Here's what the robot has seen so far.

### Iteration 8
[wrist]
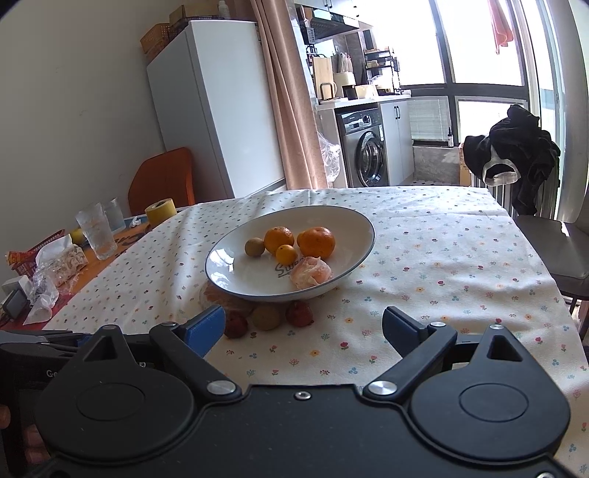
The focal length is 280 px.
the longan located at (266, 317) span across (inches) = 1.1

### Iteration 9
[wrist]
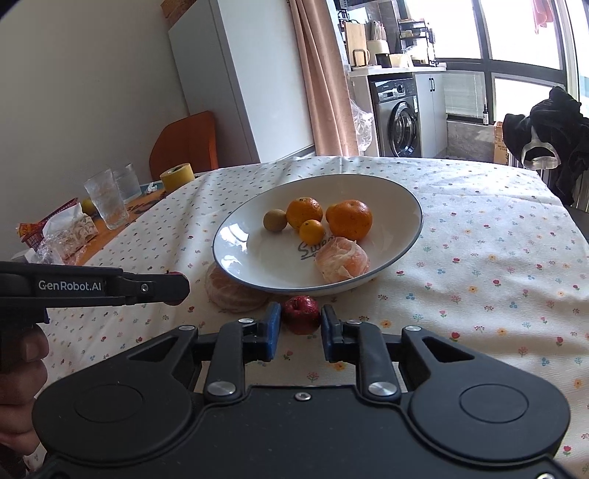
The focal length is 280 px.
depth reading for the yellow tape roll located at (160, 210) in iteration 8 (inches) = 24.3
